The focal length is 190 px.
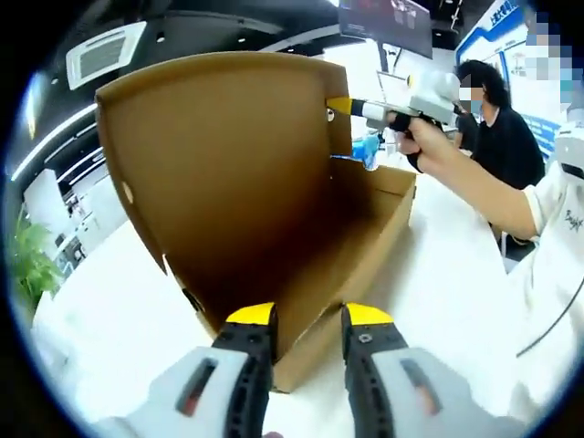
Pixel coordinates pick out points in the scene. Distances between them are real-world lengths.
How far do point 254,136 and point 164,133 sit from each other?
9.3 centimetres

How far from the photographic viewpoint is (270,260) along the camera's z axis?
0.249 metres

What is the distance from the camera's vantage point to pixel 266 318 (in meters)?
0.090

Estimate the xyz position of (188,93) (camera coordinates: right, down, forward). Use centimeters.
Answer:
(-9.4, -10.2, 10.6)

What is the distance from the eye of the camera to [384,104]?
21.0 cm

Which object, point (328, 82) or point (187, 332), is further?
point (328, 82)

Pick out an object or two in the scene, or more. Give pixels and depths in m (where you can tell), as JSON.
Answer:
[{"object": "box", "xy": [365, 228], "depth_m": 0.286}, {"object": "lid", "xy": [219, 173], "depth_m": 0.163}, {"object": "green plant", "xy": [27, 265]}, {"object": "white table", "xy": [447, 274], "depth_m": 0.193}]

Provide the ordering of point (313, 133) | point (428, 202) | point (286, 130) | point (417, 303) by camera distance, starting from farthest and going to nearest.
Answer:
point (428, 202) > point (313, 133) > point (286, 130) > point (417, 303)

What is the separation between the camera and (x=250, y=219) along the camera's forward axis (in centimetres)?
20.9

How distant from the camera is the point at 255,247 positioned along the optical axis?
229mm

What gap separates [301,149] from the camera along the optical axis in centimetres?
24.1

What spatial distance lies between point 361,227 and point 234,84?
25.6 cm

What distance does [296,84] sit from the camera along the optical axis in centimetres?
18.5

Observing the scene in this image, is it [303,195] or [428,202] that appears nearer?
[303,195]

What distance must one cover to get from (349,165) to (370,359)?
27.1 cm

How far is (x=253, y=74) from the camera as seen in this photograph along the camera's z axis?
13.7 centimetres

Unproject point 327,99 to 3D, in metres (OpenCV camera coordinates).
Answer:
(0.031, -0.180, 0.241)

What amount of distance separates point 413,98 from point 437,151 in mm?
76
